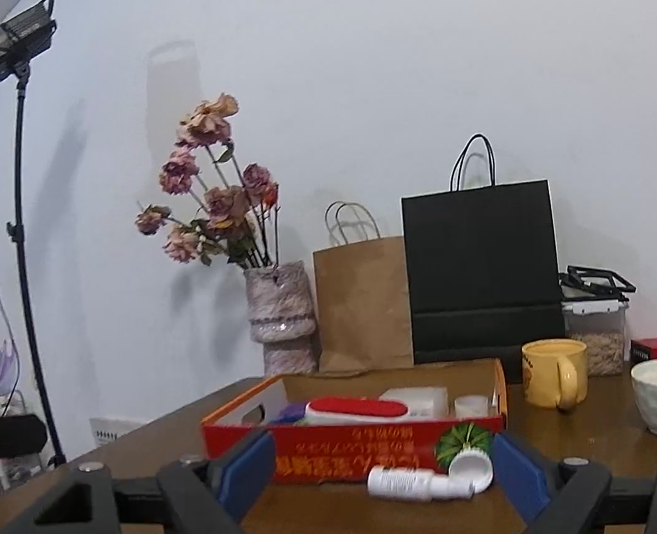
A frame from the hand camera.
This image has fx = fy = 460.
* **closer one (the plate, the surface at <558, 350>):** Not in frame
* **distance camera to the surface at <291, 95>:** 977 millimeters
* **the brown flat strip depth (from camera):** No brown flat strip in view
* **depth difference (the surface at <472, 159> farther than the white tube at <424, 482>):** 446 millimeters
